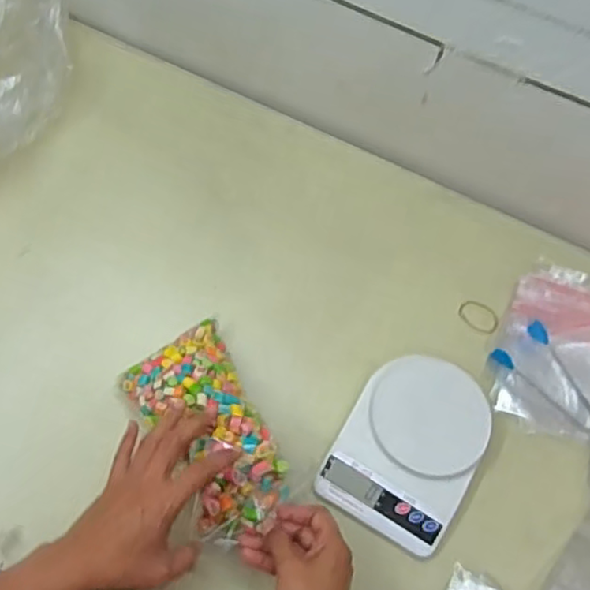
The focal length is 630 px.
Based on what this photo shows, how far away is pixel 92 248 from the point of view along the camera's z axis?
70.9 centimetres

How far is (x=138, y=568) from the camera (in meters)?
0.455

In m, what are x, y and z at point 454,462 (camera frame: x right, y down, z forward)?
(0.145, 0.165, 0.647)

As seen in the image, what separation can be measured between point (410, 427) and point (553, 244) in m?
0.279

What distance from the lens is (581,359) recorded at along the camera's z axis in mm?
703

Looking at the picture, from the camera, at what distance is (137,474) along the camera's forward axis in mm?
496

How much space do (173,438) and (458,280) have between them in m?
0.388

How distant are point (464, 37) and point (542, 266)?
10.70 inches

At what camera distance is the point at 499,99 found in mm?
657

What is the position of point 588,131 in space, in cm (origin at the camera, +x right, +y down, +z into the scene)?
(26.2, -15.1, 65.0)

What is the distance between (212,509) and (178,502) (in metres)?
0.078

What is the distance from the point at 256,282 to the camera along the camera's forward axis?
73.2cm

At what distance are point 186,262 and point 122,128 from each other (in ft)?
0.621

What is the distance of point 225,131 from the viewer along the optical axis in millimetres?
775

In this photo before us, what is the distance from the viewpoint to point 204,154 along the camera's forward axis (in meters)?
0.765

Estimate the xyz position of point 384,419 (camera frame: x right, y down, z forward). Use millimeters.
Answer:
(80, 126, 654)

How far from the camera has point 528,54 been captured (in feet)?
1.965
